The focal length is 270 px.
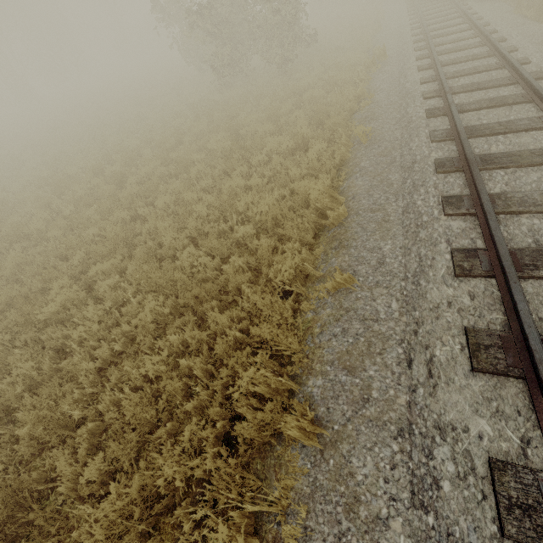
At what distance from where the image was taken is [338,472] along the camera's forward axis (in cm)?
255

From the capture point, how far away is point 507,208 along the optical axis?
389 cm

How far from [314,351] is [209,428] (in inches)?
62.8

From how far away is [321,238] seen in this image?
5344 mm

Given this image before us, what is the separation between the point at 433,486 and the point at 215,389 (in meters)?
2.67

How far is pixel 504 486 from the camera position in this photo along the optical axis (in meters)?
2.07

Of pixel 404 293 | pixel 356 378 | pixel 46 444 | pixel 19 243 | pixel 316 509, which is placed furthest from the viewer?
pixel 19 243

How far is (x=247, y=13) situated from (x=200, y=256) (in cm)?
1389

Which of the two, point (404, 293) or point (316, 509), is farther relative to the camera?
point (404, 293)

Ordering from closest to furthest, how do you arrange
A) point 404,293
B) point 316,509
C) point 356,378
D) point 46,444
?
1. point 316,509
2. point 356,378
3. point 404,293
4. point 46,444

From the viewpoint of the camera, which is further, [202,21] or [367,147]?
[202,21]

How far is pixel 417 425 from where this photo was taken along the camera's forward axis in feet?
8.54

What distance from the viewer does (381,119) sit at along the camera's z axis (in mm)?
7371

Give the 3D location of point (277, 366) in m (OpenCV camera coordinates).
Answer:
(0.08, 1.25, 3.60)

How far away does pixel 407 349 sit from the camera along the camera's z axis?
3.13 m

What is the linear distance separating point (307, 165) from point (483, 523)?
698 cm

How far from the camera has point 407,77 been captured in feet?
28.3

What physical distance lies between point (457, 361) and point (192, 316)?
3.93 meters

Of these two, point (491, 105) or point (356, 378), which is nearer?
point (356, 378)

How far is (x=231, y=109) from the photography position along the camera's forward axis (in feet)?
37.9

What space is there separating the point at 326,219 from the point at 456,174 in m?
2.37

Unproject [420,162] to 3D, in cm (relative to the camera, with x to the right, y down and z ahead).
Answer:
(292, -214, 533)

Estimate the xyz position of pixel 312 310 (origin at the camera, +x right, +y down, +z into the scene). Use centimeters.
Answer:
(62, 58, 411)
